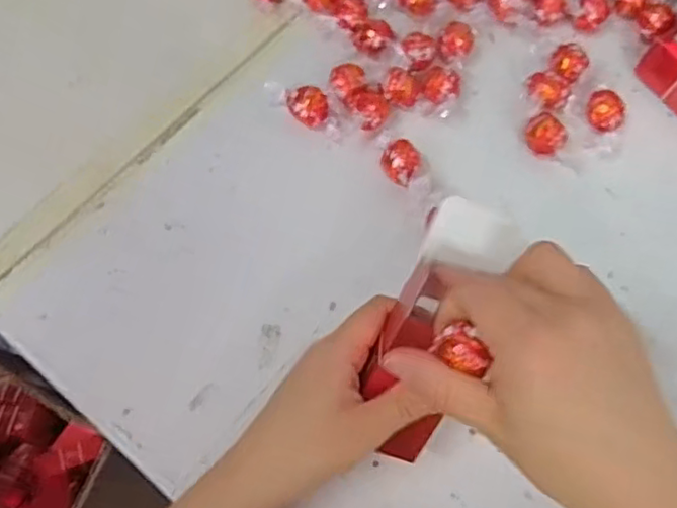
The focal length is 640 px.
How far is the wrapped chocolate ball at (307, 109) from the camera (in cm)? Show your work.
Edges: (286, 107), (329, 107)
True size ≈ 3.2 cm
Size in pixels = 329 − 286 = 43 px
Distance from the camera = focal length × true size ÷ size in pixels = 640 × 3.2 ÷ 43 = 47.6 cm
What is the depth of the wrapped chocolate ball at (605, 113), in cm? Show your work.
Edges: (605, 88), (605, 133)
True size ≈ 3.4 cm
Size in pixels = 133 − 88 = 45 px
Distance from the camera = focal length × true size ÷ size in pixels = 640 × 3.4 ÷ 45 = 48.4 cm
